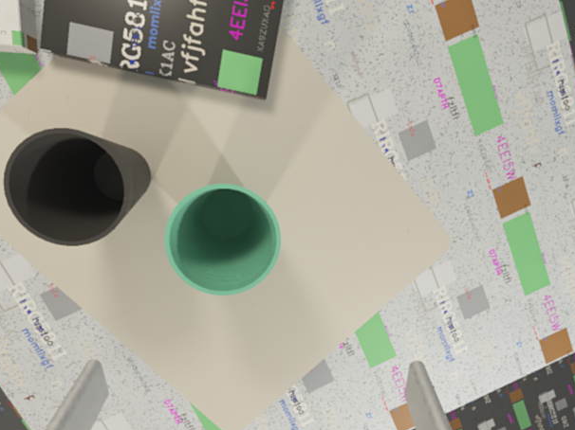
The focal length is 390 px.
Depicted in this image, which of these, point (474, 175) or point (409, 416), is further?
point (409, 416)

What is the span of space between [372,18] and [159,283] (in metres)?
0.312

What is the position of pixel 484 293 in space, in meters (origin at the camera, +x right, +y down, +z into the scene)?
(0.208, 0.083, 0.413)

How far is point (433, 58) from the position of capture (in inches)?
14.30

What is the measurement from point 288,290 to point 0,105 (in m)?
0.300

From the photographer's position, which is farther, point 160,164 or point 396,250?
point 396,250

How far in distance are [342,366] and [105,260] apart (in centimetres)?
25.9

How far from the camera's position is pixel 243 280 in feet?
0.888

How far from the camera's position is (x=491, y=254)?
0.407m

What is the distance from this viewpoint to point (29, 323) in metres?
0.358

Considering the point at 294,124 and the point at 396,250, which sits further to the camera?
the point at 396,250

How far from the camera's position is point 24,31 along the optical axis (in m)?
0.299

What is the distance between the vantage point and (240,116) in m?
0.350

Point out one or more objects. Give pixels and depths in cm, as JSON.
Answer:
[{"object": "book", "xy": [170, 35], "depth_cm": 31.6}, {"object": "cup", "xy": [222, 239], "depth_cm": 35.8}]

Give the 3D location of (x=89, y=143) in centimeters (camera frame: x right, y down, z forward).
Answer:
(-14.5, -5.2, 28.3)

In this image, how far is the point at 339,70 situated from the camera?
1.162ft

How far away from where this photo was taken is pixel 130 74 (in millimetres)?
332

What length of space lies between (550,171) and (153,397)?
46.2 cm
